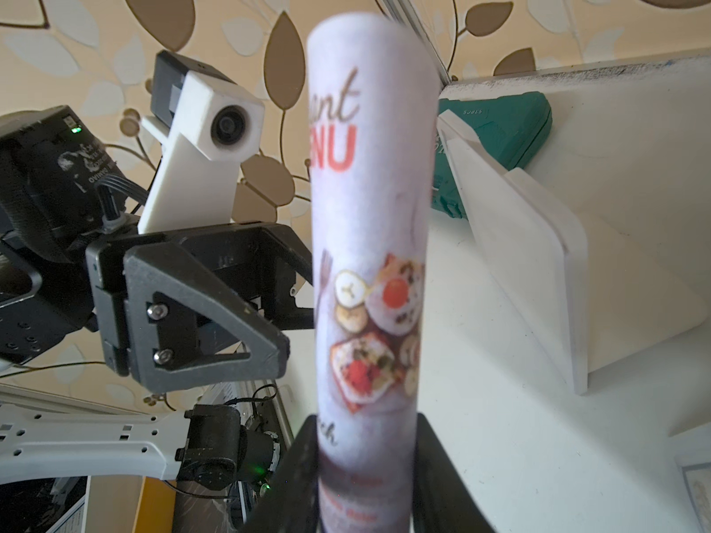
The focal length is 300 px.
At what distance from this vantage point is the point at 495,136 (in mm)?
420

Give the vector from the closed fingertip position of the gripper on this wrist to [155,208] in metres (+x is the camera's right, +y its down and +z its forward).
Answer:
(-0.107, -0.077, 0.060)

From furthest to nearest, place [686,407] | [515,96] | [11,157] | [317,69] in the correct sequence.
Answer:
[515,96], [686,407], [11,157], [317,69]

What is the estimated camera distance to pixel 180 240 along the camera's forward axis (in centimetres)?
15.0

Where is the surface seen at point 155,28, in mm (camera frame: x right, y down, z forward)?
(-318, -354, 475)

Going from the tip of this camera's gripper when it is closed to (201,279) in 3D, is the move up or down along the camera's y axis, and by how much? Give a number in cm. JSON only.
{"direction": "up", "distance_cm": 4.4}

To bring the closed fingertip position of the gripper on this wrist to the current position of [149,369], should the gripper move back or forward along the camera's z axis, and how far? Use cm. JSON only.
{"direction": "forward", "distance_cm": 4.0}

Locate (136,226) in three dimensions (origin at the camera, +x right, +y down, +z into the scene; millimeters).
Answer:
(-122, -21, 168)

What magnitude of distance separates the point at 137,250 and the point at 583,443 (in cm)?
35.1

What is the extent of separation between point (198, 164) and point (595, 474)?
0.36 m

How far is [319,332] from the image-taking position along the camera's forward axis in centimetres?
8.8

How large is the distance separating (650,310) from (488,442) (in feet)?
0.62

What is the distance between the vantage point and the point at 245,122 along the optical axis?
16.4 centimetres

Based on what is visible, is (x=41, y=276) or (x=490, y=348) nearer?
(x=41, y=276)

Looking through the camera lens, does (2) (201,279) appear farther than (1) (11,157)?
No

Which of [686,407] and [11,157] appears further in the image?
[686,407]

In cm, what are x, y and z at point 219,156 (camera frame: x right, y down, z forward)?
(-7.3, -5.6, 16.1)

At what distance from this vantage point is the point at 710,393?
8.75 inches

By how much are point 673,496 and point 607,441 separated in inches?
1.70

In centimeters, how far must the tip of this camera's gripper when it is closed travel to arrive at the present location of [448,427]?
28.9

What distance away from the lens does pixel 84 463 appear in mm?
345

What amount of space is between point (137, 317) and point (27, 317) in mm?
94

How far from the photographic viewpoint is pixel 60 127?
0.17 meters

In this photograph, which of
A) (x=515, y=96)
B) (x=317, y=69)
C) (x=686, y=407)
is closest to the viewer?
(x=317, y=69)

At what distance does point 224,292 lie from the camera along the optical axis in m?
0.13

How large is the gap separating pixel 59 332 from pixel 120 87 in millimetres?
480

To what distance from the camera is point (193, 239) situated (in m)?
0.15
